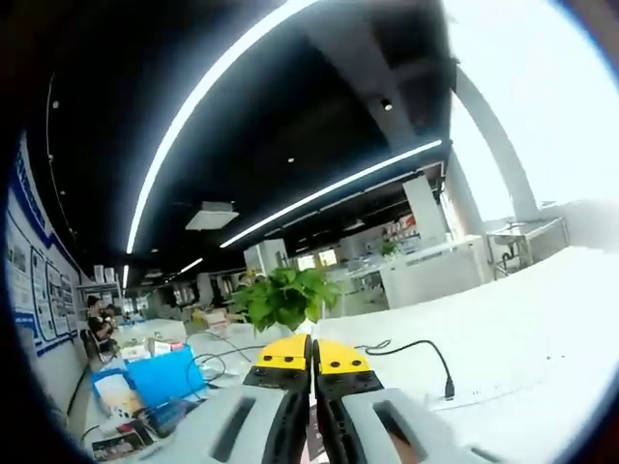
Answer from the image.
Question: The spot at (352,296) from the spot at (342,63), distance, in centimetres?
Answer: 411.5 cm

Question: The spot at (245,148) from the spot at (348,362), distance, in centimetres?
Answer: 289.7 cm

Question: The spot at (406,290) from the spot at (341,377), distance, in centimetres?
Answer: 92.3 cm

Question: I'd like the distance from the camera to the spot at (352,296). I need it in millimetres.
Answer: 4262 mm

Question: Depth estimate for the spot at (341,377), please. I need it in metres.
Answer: 0.064 m

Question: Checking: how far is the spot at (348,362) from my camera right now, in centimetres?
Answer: 7.5 cm

